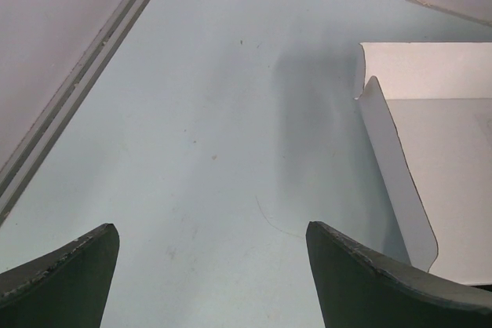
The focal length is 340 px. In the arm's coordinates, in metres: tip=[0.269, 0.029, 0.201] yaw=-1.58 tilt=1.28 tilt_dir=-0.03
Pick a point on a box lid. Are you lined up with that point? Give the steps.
Box lid: at (461, 165)
Going straight down, the gripper lands at: (205, 287)
Error right in the picture ≈ 0.257 m
Error up in the picture ≈ 0.112 m
Picture right, in the arm's axes = (cos(yaw), sin(yaw)) = (cos(-1.58), sin(-1.58)) = (-0.009, -1.000)
Picture up, in the arm's axes = (-sin(yaw), cos(yaw)) = (1.000, -0.009)
Move = error right × picture right + error up × picture up = 0.257 × (-0.009, -1.000) + 0.112 × (1.000, -0.009) = (0.110, -0.258) m
Goal = tip + move = (0.269, 0.029) + (0.110, -0.258) = (0.379, -0.229) m
Length of the move = √(0.110² + (-0.258)²) = 0.280 m
Lined up (within 0.02 m)? 0.280 ≥ 0.02, so no
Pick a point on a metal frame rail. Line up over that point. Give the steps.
Metal frame rail: at (37, 150)
Going straight down, the gripper lands at: (205, 287)
Error right in the picture ≈ -0.199 m
Error up in the picture ≈ 0.159 m
Picture right, in the arm's axes = (cos(yaw), sin(yaw)) = (cos(-1.58), sin(-1.58)) = (-0.009, -1.000)
Picture up, in the arm's axes = (-sin(yaw), cos(yaw)) = (1.000, -0.009)
Move = error right × picture right + error up × picture up = -0.199 × (-0.009, -1.000) + 0.159 × (1.000, -0.009) = (0.161, 0.198) m
Goal = tip + move = (0.269, 0.029) + (0.161, 0.198) = (0.430, 0.227) m
Length of the move = √(0.161² + 0.198²) = 0.255 m
Lined up to begin with (within 0.02 m)? 0.255 ≥ 0.02, so no
